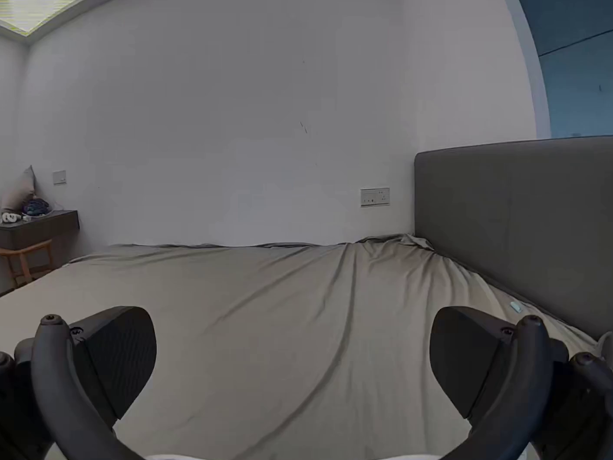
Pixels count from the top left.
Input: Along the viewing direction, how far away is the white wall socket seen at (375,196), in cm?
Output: 137.0
